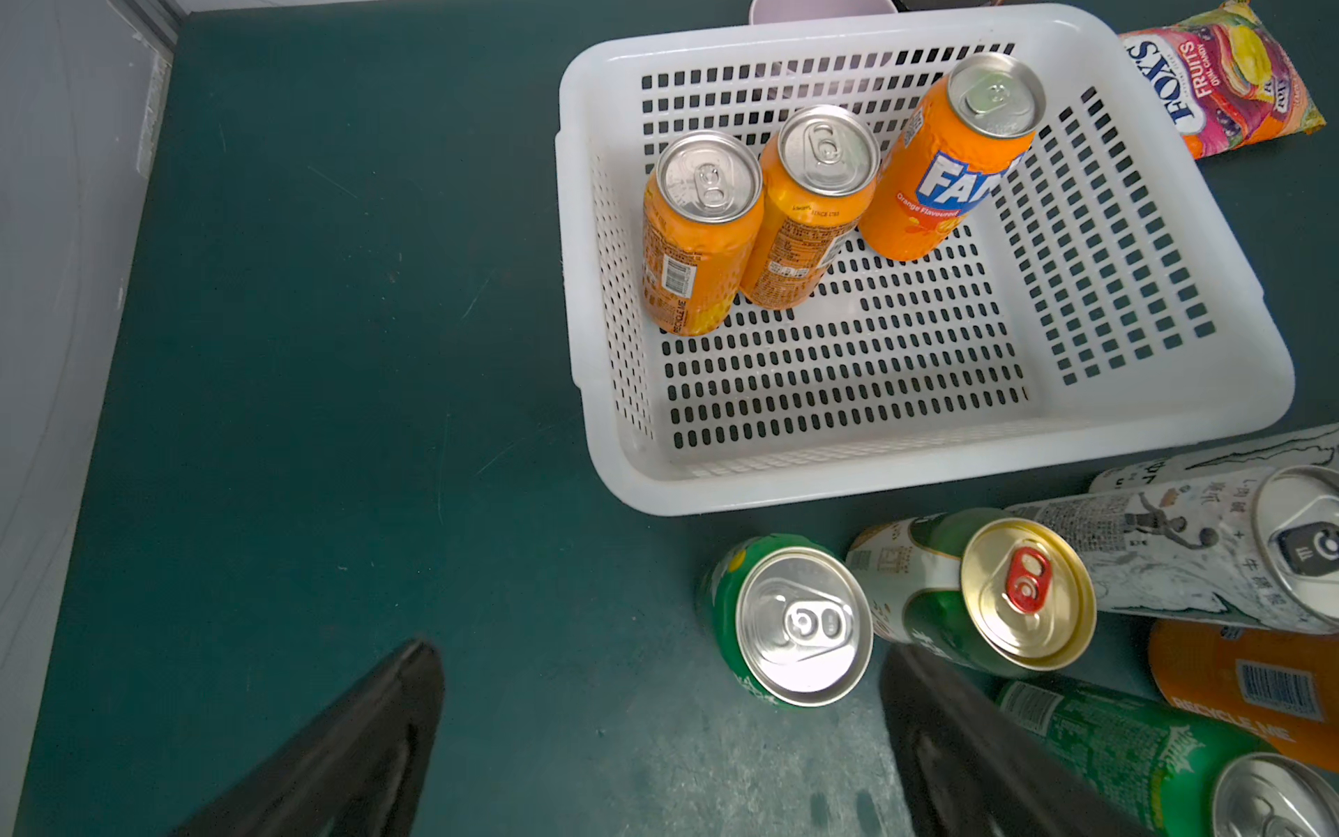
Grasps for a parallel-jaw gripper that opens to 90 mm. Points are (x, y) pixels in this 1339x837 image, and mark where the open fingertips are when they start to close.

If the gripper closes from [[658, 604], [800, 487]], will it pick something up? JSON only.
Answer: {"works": false, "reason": "slips"}

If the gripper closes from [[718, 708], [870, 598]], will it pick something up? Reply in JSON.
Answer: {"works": true}

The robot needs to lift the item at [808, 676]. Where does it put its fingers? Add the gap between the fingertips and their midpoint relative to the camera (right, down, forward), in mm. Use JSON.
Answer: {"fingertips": [[748, 717], [799, 516]], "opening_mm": 84, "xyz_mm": [51, 88, 212]}

